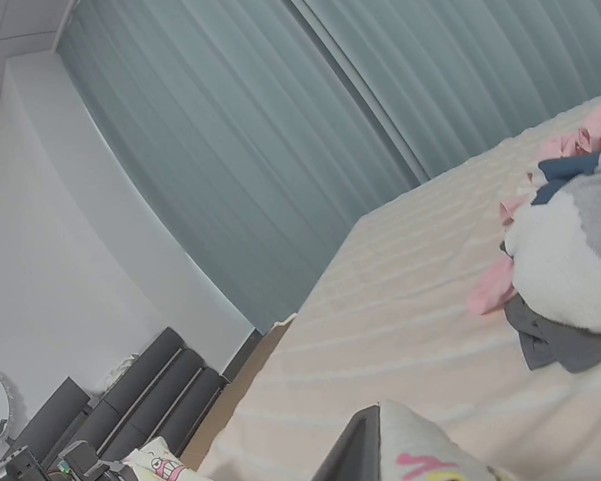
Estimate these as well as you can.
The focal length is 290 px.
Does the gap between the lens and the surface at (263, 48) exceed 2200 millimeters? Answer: no
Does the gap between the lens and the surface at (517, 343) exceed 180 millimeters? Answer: yes
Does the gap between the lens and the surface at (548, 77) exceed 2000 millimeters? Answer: no
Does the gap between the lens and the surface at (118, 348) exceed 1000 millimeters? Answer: yes
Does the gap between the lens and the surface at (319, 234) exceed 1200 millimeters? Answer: yes
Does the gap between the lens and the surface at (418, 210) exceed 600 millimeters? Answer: yes
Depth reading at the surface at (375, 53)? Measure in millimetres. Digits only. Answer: 1052
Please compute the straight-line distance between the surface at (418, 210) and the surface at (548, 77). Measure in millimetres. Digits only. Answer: 831
